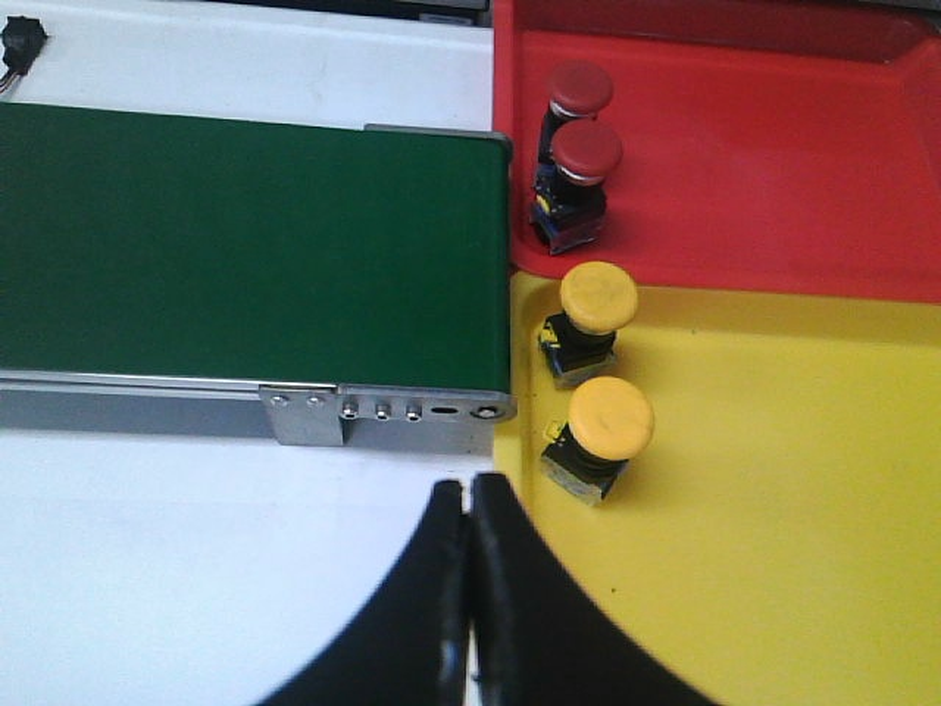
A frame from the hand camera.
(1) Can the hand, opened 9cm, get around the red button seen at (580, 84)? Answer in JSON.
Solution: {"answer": true}
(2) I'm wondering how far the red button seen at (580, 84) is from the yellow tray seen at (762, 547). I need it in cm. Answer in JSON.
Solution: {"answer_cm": 26.2}
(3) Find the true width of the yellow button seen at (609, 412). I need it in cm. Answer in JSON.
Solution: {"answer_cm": 3.6}
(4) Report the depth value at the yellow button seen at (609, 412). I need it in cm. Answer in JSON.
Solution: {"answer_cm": 31.1}
